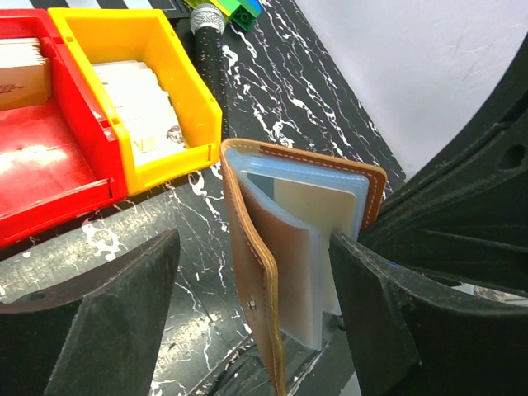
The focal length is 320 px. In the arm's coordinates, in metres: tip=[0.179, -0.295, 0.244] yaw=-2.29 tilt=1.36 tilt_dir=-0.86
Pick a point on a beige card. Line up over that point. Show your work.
Beige card: pixel (318, 207)
Going straight down, the gripper lands at: (132, 300)
Error right in the picture ~ 0.017 m
Error up in the picture ~ 0.011 m
Picture right, in the arm's axes = (cos(yaw), sin(yaw)) = (cos(-2.29), sin(-2.29)) = (-0.659, -0.752)
Picture up, in the arm's axes = (-sin(yaw), cos(yaw)) = (0.752, -0.659)
Move = error right * picture right + error up * picture up = 0.017 * (-0.659, -0.752) + 0.011 * (0.752, -0.659) = (-0.003, -0.020) m
Target = tip + move = (0.179, -0.295) + (-0.003, -0.020) = (0.176, -0.315) m
Length of the move = sqrt((-0.003)**2 + (-0.020)**2) = 0.02022 m
Lined up before moving (within 0.02 m)? 0.02022 >= 0.02, so no
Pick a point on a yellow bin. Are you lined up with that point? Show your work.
Yellow bin: pixel (148, 41)
Going straight down, the gripper lands at: (132, 300)
Error right in the picture ~ -0.042 m (measured in the arm's xy plane; from this camera angle, the point appears right of the landing spot)
Error up in the picture ~ 0.288 m
Picture right, in the arm's axes = (cos(yaw), sin(yaw)) = (cos(-2.29), sin(-2.29)) = (-0.659, -0.752)
Picture up, in the arm's axes = (-sin(yaw), cos(yaw)) = (0.752, -0.659)
Move = error right * picture right + error up * picture up = -0.042 * (-0.659, -0.752) + 0.288 * (0.752, -0.659) = (0.244, -0.158) m
Target = tip + move = (0.179, -0.295) + (0.244, -0.158) = (0.423, -0.453) m
Length of the move = sqrt(0.244**2 + (-0.158)**2) = 0.291 m
Lined up (within 0.02 m)? 0.291 >= 0.02, so no
